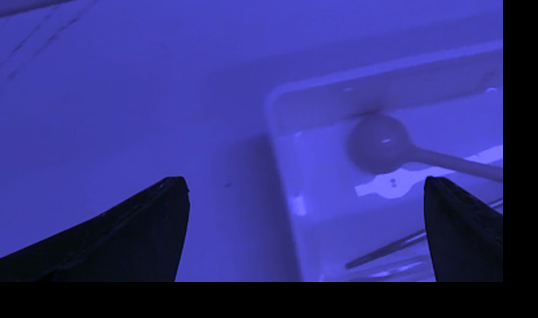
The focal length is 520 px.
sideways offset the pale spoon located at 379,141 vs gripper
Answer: right 5.1 cm
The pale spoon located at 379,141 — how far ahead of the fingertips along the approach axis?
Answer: ~16.4 cm
